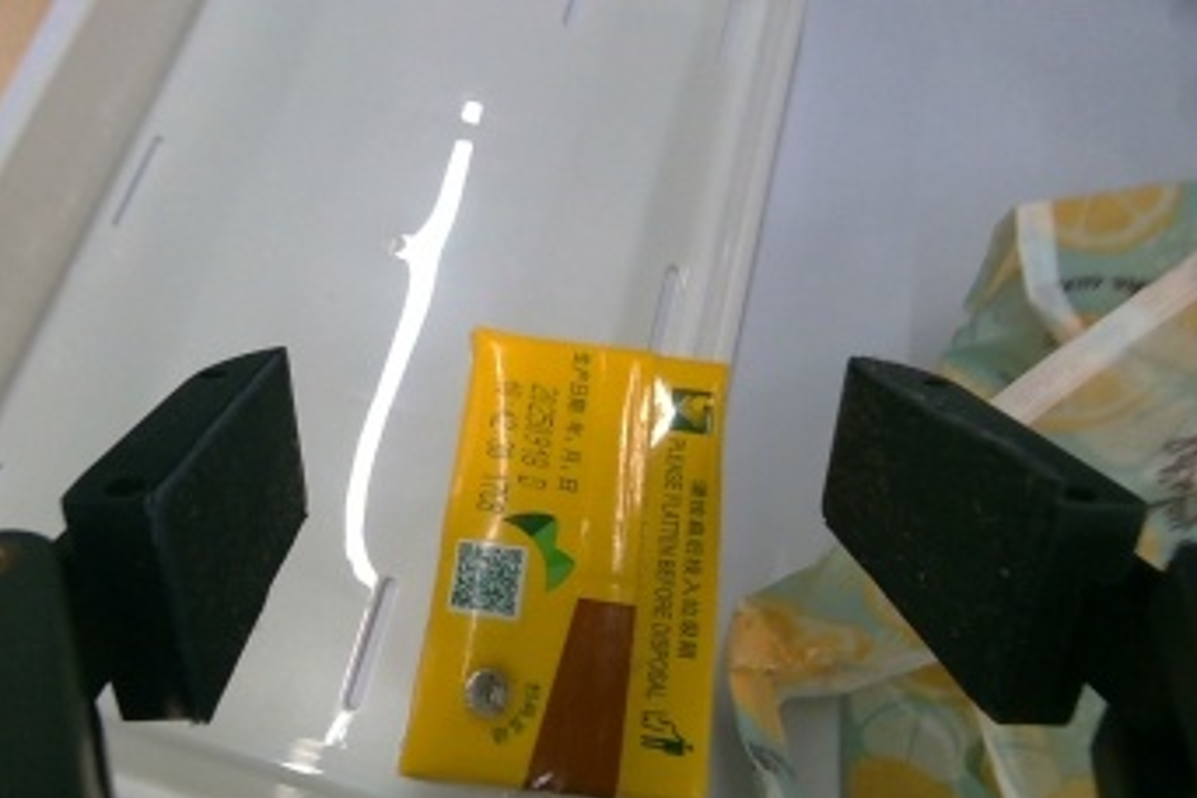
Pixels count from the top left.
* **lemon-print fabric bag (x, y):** (1104,264)
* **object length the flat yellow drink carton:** 6.1 cm
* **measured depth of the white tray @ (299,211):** 24.3 cm
